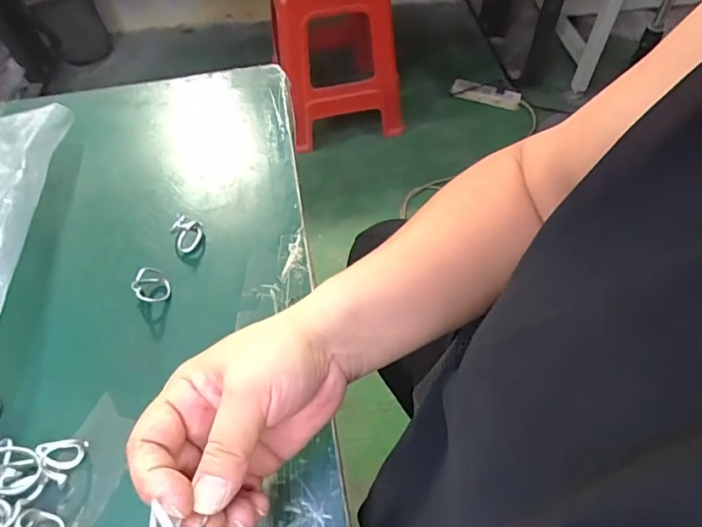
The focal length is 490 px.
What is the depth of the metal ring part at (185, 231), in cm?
38.3
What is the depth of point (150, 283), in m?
0.343
